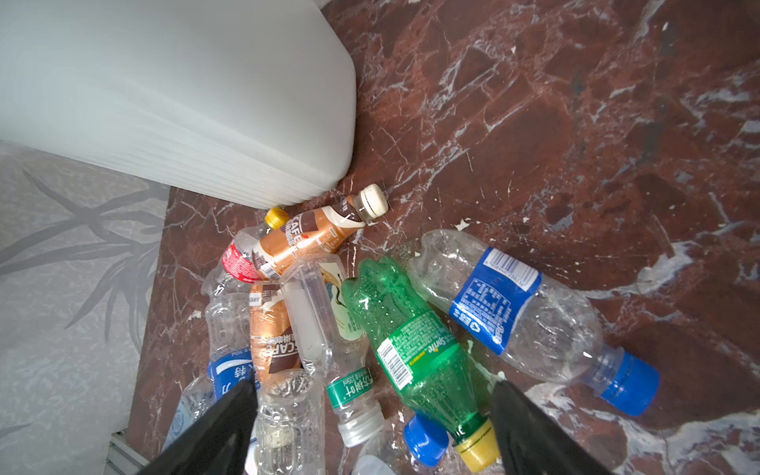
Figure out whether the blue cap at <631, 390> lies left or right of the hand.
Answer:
Right.
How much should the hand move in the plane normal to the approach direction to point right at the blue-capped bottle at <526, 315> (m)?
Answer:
Right 0.110 m, down 0.040 m.
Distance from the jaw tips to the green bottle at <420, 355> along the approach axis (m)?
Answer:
0.074 m.
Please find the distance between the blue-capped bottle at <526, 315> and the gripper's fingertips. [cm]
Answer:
14.2 cm.
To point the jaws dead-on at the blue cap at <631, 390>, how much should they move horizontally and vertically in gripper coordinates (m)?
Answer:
Right 0.148 m, down 0.050 m.
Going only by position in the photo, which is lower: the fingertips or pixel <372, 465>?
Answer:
Pixel <372, 465>.
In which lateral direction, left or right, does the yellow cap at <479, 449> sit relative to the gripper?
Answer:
Right.
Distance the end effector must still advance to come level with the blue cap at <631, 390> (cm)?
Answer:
3.5 cm.
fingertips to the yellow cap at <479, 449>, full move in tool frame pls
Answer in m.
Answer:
Right 0.072 m, down 0.104 m, forward 0.035 m.
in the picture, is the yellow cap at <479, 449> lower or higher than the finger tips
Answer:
Lower.
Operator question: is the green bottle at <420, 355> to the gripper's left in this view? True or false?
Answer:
False.
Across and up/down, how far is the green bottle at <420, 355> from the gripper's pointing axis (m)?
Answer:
Right 0.038 m, down 0.067 m.
